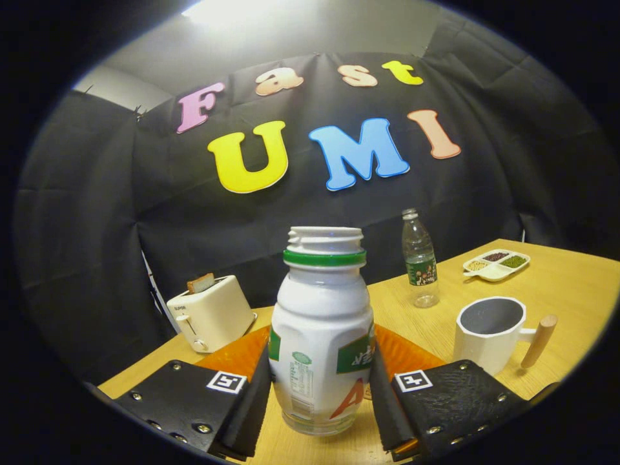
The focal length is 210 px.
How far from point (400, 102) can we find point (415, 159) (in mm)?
365

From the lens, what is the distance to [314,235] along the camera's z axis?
9.5cm

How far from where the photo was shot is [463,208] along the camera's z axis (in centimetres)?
73.1

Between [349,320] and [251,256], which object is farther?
[251,256]

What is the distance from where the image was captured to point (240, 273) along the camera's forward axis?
73.8 cm

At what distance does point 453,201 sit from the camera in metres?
0.734

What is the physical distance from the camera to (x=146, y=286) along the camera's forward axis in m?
0.678

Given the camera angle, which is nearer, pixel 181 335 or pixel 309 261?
pixel 309 261

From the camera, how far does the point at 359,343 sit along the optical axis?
8.6cm

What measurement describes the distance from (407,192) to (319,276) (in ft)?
2.541

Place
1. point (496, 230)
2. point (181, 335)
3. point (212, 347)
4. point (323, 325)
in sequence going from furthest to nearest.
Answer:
point (496, 230) > point (181, 335) > point (212, 347) > point (323, 325)

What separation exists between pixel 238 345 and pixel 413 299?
35.9cm

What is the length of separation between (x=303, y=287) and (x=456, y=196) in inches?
36.13

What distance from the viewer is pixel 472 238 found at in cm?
72.8

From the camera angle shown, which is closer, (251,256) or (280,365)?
(280,365)

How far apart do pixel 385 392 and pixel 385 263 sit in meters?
0.722

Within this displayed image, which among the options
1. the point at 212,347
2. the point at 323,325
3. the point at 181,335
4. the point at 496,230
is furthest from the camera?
the point at 496,230

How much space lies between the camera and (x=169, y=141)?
74.3 cm

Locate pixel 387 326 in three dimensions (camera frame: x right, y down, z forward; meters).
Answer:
(0.134, 0.188, 0.318)

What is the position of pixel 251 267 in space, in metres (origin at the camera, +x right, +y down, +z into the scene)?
(-0.213, 0.144, 0.738)

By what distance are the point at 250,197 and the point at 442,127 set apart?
3.080 ft

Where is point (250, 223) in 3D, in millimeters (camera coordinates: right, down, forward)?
(-215, -40, 742)

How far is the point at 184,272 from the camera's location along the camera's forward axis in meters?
0.737
